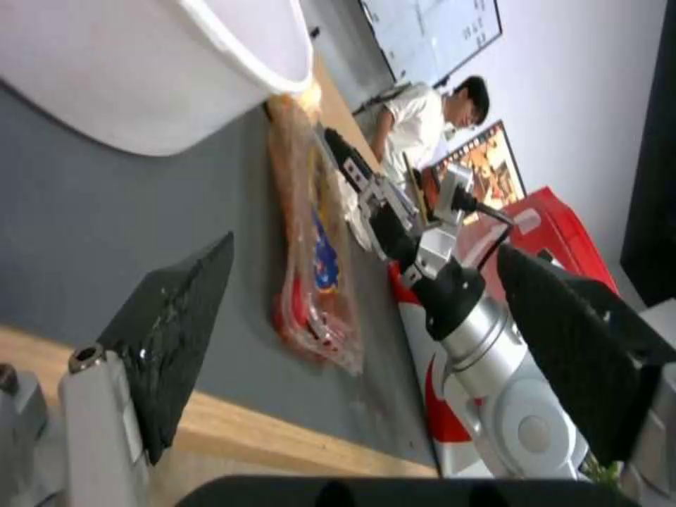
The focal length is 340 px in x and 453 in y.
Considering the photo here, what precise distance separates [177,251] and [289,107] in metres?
0.21

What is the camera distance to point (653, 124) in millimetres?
3889

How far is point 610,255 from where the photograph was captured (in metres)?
5.28

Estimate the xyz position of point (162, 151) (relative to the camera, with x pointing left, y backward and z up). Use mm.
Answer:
(106, -206, 47)

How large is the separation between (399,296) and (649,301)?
22.188ft

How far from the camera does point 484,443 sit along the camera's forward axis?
0.32m

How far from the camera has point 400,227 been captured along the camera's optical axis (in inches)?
13.29

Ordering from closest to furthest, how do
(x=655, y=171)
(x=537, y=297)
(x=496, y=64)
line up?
(x=537, y=297) < (x=496, y=64) < (x=655, y=171)

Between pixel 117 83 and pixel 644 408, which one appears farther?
pixel 117 83

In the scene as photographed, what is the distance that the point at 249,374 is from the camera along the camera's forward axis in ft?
0.75

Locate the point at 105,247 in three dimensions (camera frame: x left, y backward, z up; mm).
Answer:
(115, -168, 3)

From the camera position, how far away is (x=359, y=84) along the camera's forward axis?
129.44 inches

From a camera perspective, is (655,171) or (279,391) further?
(655,171)

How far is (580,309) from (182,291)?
10.3 centimetres

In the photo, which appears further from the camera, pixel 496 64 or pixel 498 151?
pixel 496 64

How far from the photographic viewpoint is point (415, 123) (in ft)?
6.84

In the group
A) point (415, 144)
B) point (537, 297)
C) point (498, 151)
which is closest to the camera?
point (537, 297)

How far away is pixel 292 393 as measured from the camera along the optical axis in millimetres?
261

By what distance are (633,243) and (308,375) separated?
21.134ft

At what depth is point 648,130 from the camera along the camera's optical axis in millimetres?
3943

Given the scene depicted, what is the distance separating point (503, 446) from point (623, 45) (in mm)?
4389

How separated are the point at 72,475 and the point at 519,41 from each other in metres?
3.95

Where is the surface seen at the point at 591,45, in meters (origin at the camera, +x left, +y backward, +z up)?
(-2.470, -3.327, 1.535)
